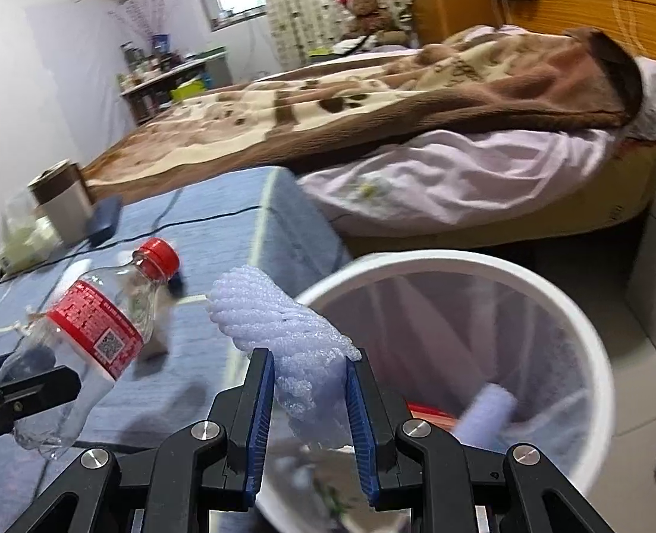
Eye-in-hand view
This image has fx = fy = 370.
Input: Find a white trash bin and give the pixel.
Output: 591,352
